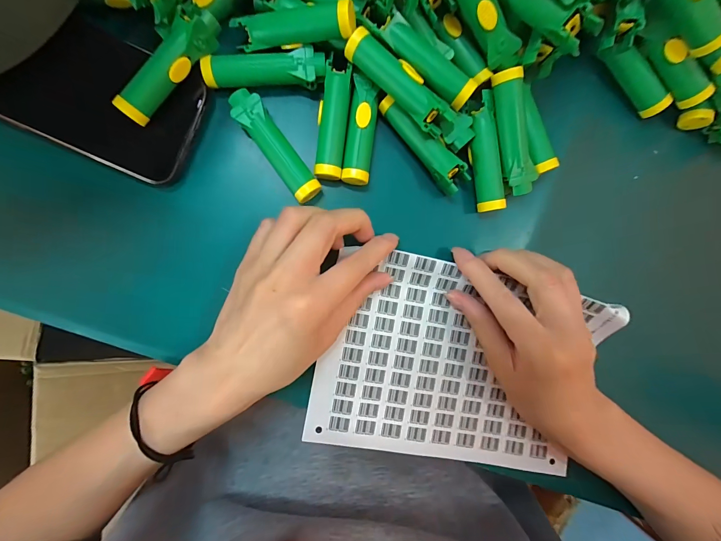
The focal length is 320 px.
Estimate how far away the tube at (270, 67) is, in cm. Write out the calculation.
Edge pixels: (200, 67), (325, 67)
True size ≈ 8.5 cm
Size in pixels = 325 − 200 = 125 px
Depth = focal length × true size / size in pixels = 320 × 8.5 / 125 = 21.8 cm
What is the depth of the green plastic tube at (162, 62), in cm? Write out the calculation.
Edge pixels: (210, 12), (130, 118)
True size ≈ 8.4 cm
Size in pixels = √((210 − 130)² + (118 − 12)²) = 133 px
Depth = focal length × true size / size in pixels = 320 × 8.4 / 133 = 20.2 cm
